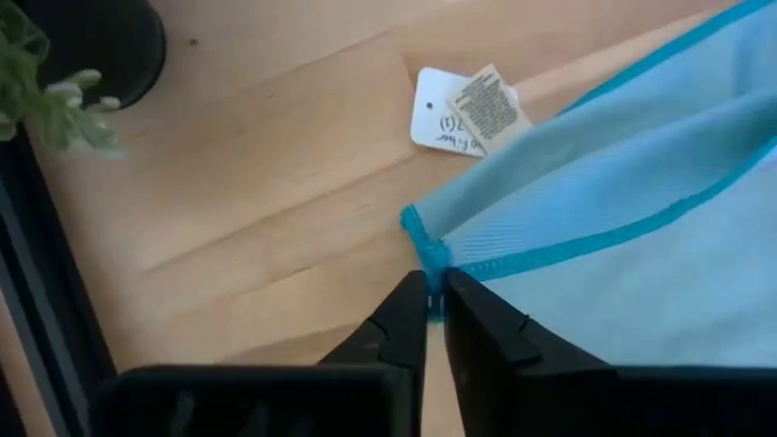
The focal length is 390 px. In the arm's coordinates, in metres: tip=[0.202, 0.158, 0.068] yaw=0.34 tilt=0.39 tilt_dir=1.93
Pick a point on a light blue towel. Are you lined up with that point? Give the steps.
Light blue towel: pixel (608, 222)
Going straight down, the gripper lands at: (416, 271)
Offset right in the image ≈ 0.083 m
Offset up in the image ≈ 0.022 m
Image right, in the arm's axes = (cos(yaw), sin(yaw)) = (cos(0.34), sin(0.34)) = (0.943, 0.333)
Image up, in the arm's axes = (-sin(yaw), cos(yaw)) = (-0.333, 0.943)
Move = offset right * image right + offset up * image up = 0.083 * (0.943, 0.333) + 0.022 * (-0.333, 0.943) = (0.071, 0.048) m
Goal = tip + move = (0.202, 0.158) + (0.071, 0.048) = (0.273, 0.206) m
Length of the move = sqrt(0.071^2 + 0.048^2) = 0.086 m
Lined up (within 0.02 m)? 0.086 >= 0.02, so no
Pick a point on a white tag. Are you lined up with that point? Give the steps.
White tag: pixel (438, 129)
Going straight down, the gripper lands at: (416, 271)
Offset right in the image ≈ 0.010 m
Offset up in the image ≈ 0.064 m
Image right, in the arm's axes = (cos(yaw), sin(yaw)) = (cos(0.34), sin(0.34)) = (0.943, 0.333)
Image up, in the arm's axes = (-sin(yaw), cos(yaw)) = (-0.333, 0.943)
Move = offset right * image right + offset up * image up = 0.010 * (0.943, 0.333) + 0.064 * (-0.333, 0.943) = (-0.012, 0.064) m
Goal = tip + move = (0.202, 0.158) + (-0.012, 0.064) = (0.190, 0.222) m
Length of the move = sqrt((-0.012)^2 + 0.064^2) = 0.065 m
Lined up (within 0.02 m)? 0.065 >= 0.02, so no
